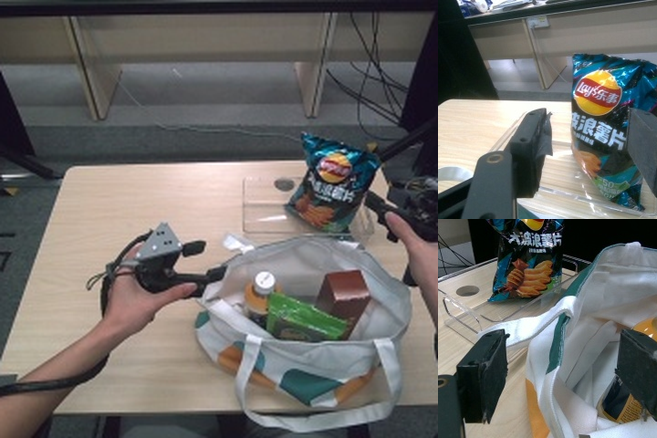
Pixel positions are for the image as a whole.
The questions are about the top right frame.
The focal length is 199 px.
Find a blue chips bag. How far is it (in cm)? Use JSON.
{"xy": [610, 132], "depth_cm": 23.6}
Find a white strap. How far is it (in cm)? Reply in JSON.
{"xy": [444, 175], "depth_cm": 28.5}
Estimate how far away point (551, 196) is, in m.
0.325
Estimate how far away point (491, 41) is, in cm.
179.9
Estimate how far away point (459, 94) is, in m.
1.569
